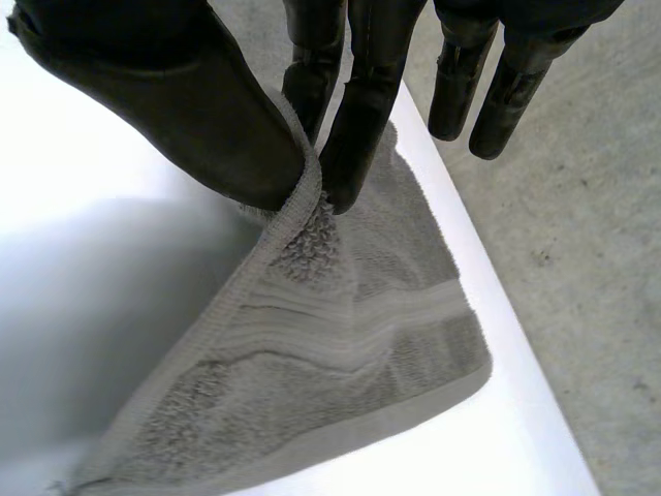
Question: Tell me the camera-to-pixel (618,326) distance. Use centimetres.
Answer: 54.6 centimetres

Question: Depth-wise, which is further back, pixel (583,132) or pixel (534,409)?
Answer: pixel (583,132)

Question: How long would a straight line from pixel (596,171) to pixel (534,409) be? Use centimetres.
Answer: 34.0 centimetres

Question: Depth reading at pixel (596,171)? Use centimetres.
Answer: 57.1 centimetres

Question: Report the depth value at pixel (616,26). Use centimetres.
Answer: 56.4 centimetres

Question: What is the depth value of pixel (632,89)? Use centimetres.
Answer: 54.9 centimetres

